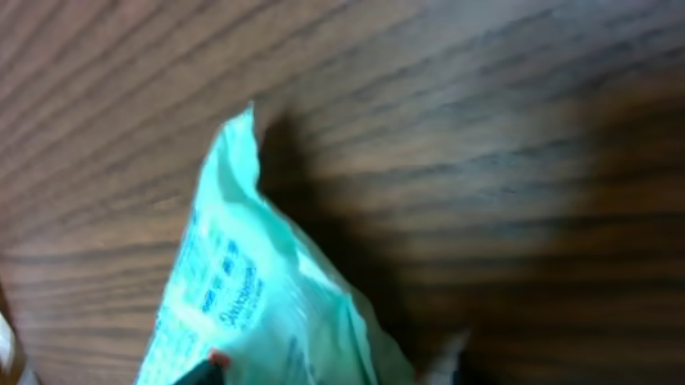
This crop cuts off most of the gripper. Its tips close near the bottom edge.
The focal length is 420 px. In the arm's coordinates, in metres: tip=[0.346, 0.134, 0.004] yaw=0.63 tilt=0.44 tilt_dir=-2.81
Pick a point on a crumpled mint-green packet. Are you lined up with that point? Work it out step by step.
Crumpled mint-green packet: at (256, 309)
Going straight down, the gripper lands at: (341, 383)
Error right in the image ≈ -0.016 m
Error up in the image ≈ 0.019 m
Image right, in the arm's axes = (cos(yaw), sin(yaw)) = (cos(0.63), sin(0.63)) = (0.808, 0.589)
Image up, in the arm's axes = (-sin(yaw), cos(yaw)) = (-0.589, 0.808)
Move = error right × image right + error up × image up = -0.016 × (0.808, 0.589) + 0.019 × (-0.589, 0.808) = (-0.024, 0.006) m
Goal = tip + move = (0.346, 0.134) + (-0.024, 0.006) = (0.322, 0.140) m
Length of the move = √((-0.024)² + 0.006²) = 0.025 m
Lined up (within 0.02 m)? 0.025 ≥ 0.02, so no
